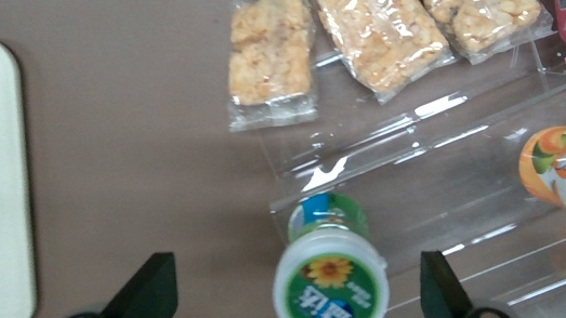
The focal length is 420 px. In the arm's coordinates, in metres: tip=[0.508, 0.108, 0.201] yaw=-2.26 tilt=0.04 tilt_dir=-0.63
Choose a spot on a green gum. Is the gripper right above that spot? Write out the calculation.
Green gum: at (329, 287)
Where the gripper would land: (319, 153)
Gap right in the image ≈ 0.010 m
Gap up in the image ≈ -0.032 m
Image right, in the arm's axes = (cos(yaw), sin(yaw)) = (cos(-2.26), sin(-2.26)) = (-0.636, -0.772)
Image up, in the arm's axes = (-sin(yaw), cos(yaw)) = (0.772, -0.636)
Move = gap right × image right + gap up × image up = 0.010 × (-0.636, -0.772) + (-0.032) × (0.772, -0.636) = (-0.031, 0.013) m
Target = tip + move = (0.508, 0.108) + (-0.031, 0.013) = (0.477, 0.121) m
Distance to move = √((-0.031)² + 0.013²) = 0.034 m
Lined up (within 0.02 m)? 0.034 ≥ 0.02, so no
